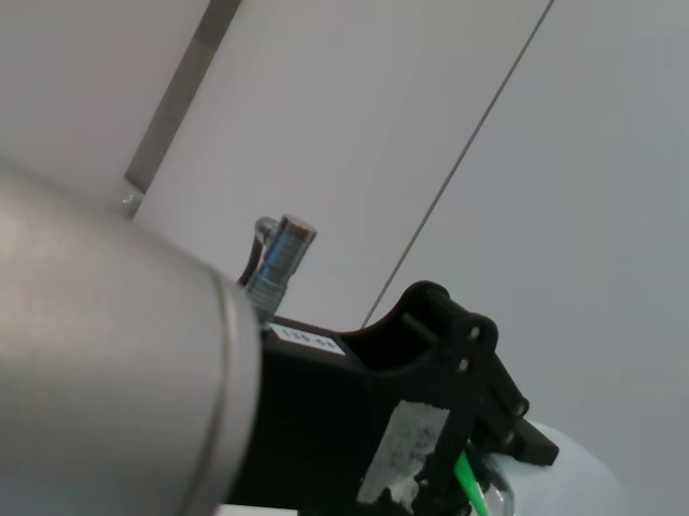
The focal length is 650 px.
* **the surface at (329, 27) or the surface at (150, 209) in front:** the surface at (329, 27)
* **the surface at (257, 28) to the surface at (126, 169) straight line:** 0.253 meters
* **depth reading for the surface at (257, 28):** 0.752 meters
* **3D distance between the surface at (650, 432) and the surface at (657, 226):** 0.130 meters
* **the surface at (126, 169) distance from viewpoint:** 0.845 meters
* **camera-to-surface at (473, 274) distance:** 0.510 meters
